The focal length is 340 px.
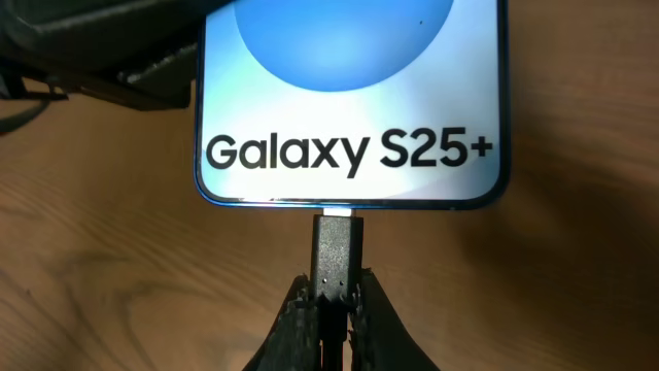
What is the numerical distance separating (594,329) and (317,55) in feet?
0.83

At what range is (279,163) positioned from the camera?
0.08m

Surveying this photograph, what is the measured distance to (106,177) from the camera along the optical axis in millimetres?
376

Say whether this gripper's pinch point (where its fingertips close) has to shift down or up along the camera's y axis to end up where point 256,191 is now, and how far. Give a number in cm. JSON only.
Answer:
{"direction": "up", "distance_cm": 3.3}

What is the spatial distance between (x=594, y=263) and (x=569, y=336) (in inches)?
2.11

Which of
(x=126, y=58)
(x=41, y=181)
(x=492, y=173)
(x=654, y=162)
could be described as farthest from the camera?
(x=41, y=181)

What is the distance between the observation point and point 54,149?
1.372 feet

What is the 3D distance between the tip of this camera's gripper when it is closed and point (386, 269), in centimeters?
17.5

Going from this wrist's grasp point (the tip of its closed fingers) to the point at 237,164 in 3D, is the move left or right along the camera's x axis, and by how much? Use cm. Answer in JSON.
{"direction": "left", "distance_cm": 2.1}

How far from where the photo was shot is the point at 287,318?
0.07 meters

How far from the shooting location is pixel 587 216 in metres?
0.24

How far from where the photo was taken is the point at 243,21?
0.266 ft

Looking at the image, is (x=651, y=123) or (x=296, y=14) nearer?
(x=296, y=14)

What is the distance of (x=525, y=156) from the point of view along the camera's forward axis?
271 millimetres

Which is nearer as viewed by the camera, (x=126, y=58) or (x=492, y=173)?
(x=492, y=173)

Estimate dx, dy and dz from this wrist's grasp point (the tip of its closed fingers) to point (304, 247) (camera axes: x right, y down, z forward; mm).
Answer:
(-19, 19, 189)

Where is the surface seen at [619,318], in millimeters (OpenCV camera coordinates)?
(188, 87, 213)

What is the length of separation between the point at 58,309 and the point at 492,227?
0.40m

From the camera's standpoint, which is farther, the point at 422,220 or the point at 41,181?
the point at 41,181

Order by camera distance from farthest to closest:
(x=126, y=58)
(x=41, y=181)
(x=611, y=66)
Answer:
(x=41, y=181), (x=611, y=66), (x=126, y=58)

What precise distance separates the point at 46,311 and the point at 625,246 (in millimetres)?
496

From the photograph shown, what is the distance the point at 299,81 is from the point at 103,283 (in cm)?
34.2

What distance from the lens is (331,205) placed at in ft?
0.25

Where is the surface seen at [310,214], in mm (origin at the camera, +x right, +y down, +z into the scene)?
(-14, 27, 295)

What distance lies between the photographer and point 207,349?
269mm

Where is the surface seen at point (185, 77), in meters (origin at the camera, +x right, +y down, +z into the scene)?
(-0.046, -0.035, 0.108)

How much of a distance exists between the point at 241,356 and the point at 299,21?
0.26 m
